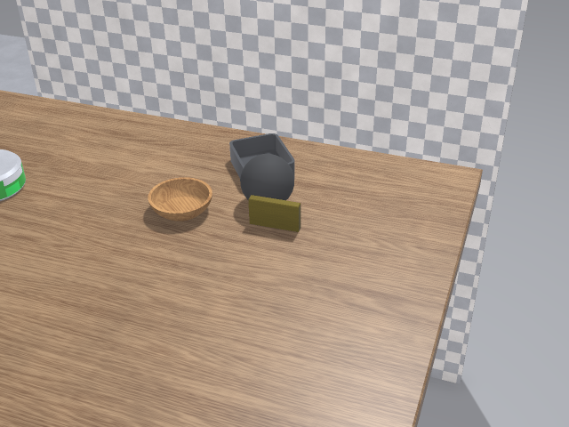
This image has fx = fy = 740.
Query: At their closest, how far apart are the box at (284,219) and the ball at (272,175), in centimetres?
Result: About 0.5 cm
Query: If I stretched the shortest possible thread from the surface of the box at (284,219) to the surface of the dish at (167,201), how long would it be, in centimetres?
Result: About 5.2 cm
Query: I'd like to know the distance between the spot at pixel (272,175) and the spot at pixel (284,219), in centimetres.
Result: About 5.4 cm
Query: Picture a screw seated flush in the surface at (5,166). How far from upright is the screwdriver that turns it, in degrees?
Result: About 1°
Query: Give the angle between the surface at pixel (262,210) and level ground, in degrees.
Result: About 90°
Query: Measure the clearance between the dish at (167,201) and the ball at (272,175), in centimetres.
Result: About 3.6 cm
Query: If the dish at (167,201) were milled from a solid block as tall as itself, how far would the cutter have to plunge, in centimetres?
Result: About 1.9 cm
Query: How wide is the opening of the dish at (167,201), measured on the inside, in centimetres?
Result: About 7.1 cm
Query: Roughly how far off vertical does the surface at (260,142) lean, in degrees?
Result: About 0°
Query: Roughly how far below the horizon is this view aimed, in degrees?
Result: About 36°
